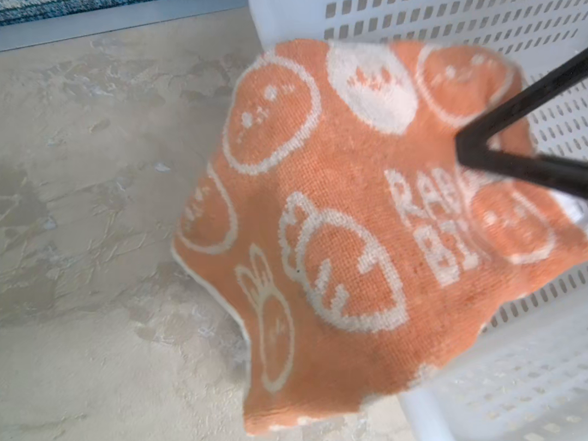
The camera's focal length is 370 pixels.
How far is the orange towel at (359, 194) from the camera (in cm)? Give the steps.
True span: about 14.1 cm
Opposite edges: (294, 41), (434, 370)
Apparent span = sqrt((434 - 294)^2 + (370 - 41)^2) = 358 px
Depth = focal length * true span / apparent span = 370 * 14.1 / 358 = 14.6 cm
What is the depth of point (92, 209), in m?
0.241
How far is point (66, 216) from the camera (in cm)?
23.7
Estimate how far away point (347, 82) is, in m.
0.167
